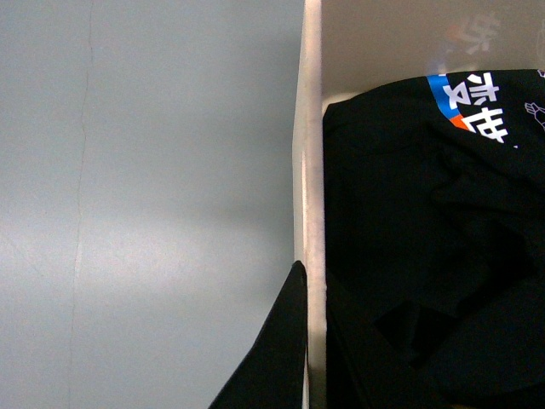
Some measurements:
The depth at the spot at pixel [173, 148] is 32.6 centimetres.
Of the two, the spot at pixel [412, 133] and the spot at pixel [187, 77], the farther is the spot at pixel [187, 77].
Checking the spot at pixel [473, 206] against the spot at pixel [65, 72], the farther from the camera turns out to be the spot at pixel [65, 72].
The spot at pixel [232, 215] is at a depth of 31.9 centimetres.
The direct distance between the spot at pixel [412, 133] and the spot at pixel [187, 77] works out to 21.6 centimetres.
Relative to the camera, the spot at pixel [335, 311] sits at a depth of 7.5 centimetres.
